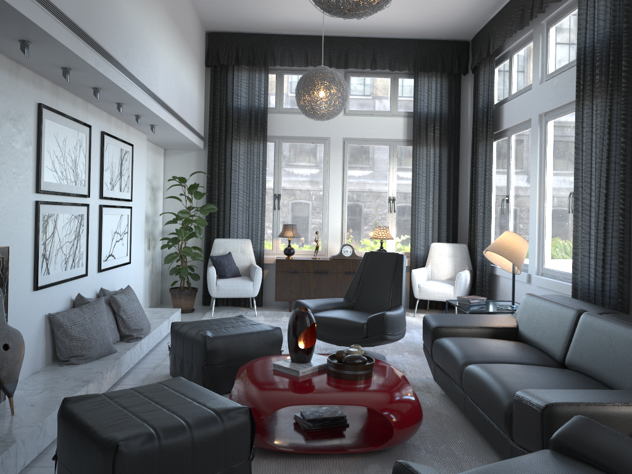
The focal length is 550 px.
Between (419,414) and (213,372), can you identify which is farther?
(213,372)

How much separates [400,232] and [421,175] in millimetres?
746

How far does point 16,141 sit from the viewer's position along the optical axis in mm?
2937

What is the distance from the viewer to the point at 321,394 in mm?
2496

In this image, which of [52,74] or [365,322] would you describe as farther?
[365,322]

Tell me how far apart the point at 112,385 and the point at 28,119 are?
1702 millimetres

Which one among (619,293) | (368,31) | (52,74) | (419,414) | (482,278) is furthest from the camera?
(368,31)

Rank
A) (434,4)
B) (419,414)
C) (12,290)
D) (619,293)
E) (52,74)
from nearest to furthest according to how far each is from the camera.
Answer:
(419,414)
(12,290)
(52,74)
(619,293)
(434,4)

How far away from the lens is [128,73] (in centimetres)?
359

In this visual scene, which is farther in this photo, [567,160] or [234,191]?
[234,191]

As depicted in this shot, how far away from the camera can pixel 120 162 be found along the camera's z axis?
463 cm

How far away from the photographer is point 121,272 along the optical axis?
478 cm

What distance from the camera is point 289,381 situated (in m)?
2.64

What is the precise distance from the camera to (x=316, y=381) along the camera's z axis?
8.68 feet

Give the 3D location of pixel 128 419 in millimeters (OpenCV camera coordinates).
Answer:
(-657, 718, 1917)

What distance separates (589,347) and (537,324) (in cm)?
58

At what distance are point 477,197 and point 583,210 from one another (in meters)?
2.39

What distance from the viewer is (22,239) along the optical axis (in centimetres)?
302

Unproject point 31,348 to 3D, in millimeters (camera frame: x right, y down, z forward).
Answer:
(-1641, 770, 3158)

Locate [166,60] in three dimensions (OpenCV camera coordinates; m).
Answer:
(-1.27, -1.31, 4.65)

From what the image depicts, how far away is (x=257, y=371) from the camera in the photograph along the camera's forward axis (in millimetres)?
2826

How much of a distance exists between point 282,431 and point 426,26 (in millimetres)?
4999

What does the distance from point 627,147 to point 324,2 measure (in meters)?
2.29
